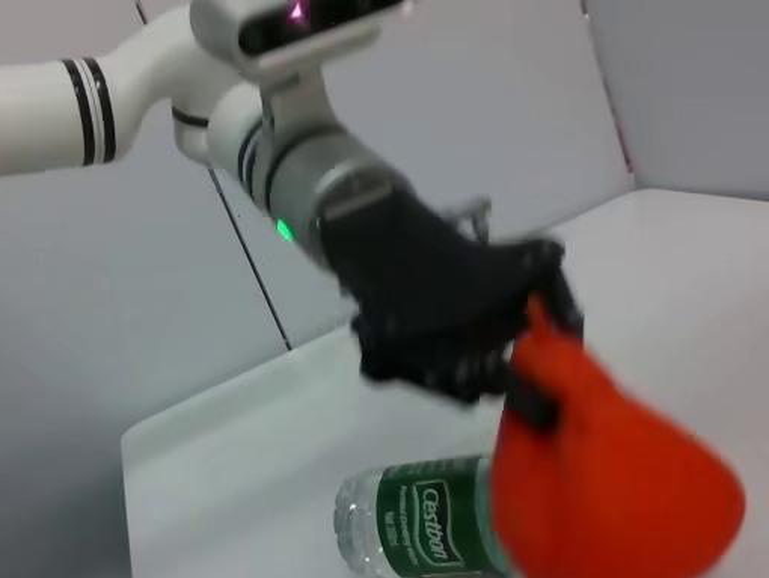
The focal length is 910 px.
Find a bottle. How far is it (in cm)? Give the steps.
Location: (409, 521)
Edge pixels: (411, 463), (424, 577)
Size in pixels = √((424 − 411)² + (577 − 463)²) = 115 px
True size ≈ 5.7 cm
Distance from the camera = focal length × true size ÷ size in pixels = 910 × 5.7 ÷ 115 = 45.1 cm
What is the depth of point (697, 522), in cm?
32.8
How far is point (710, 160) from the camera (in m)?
0.830
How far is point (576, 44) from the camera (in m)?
0.898
